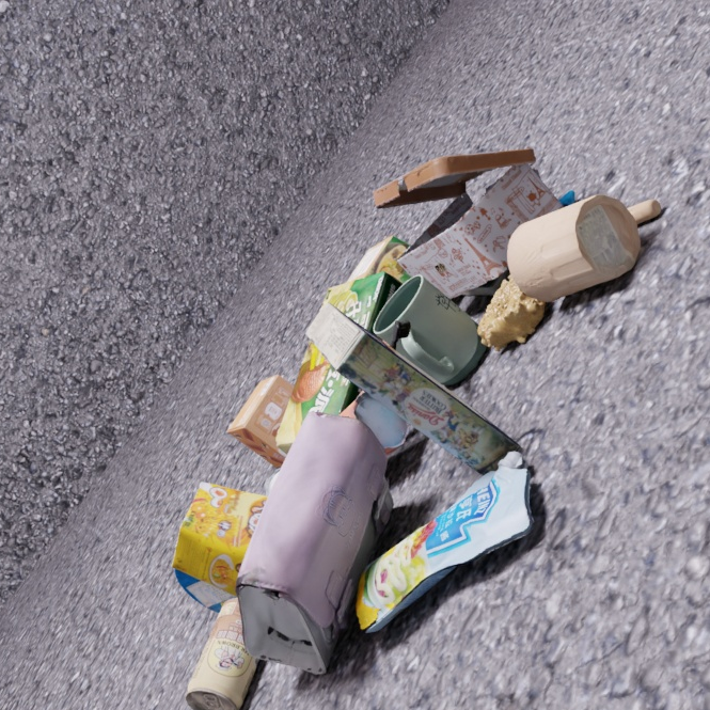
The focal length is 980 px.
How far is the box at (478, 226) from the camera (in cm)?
112.9
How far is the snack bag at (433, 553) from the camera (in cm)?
82.5
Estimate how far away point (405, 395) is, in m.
0.895
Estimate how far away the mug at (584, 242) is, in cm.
95.6
